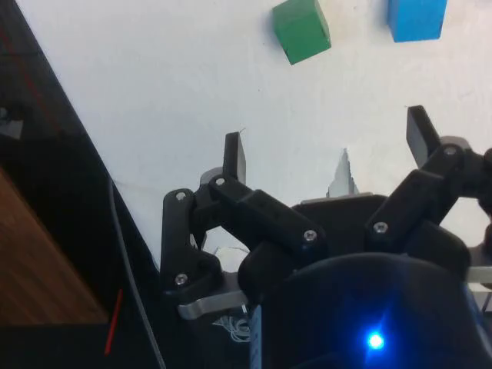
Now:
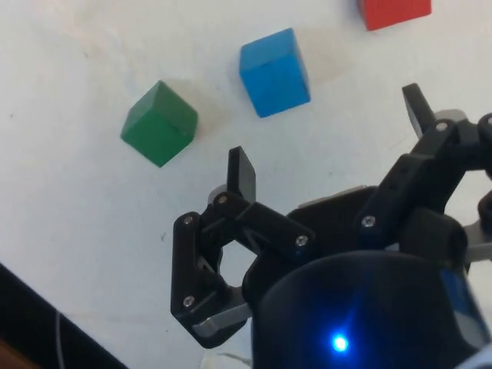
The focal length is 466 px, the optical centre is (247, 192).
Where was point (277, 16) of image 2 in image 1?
out of view
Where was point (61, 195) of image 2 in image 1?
[171, 69]
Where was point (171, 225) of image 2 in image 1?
[252, 121]
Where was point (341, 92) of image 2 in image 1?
[447, 41]
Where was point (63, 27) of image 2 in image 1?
out of view
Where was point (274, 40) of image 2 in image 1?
out of view
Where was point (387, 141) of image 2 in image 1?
[459, 92]
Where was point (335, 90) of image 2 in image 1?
[443, 38]
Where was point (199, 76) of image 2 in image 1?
out of view
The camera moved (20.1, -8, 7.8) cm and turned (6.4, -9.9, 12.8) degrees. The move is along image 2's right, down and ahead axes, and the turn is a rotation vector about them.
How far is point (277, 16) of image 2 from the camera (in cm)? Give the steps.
In image 1: out of view, so can't triangulate
Depth: about 40.8 cm
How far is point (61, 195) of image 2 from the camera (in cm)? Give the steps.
In image 1: (171, 69)
Lens distortion: small
Without the rotation = (171, 69) rotated by (-6.4, 9.9, -12.8) degrees = (234, 135)
Disparity in x = 234 - 61 = 173 px
Pixels from centre = 234 - 247 = -13 px
Depth = (focal length * move right - pixels from centre * move ahead) / disparity = (466 * 20.1 - (-13) * 7.8) / 173 = (9366.6 - (-101.4)) / 173 = 9468 / 173 = 54.7 cm
